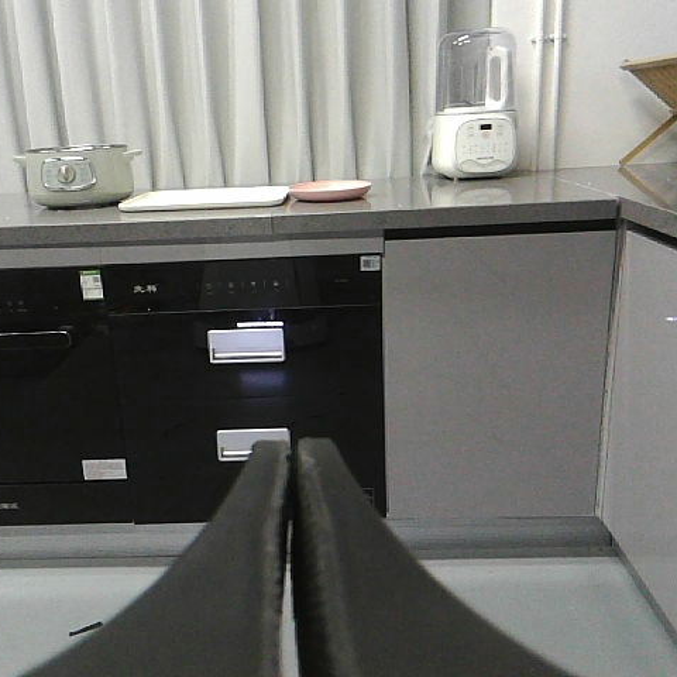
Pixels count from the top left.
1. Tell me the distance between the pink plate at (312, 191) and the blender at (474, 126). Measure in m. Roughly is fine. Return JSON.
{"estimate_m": 0.5}
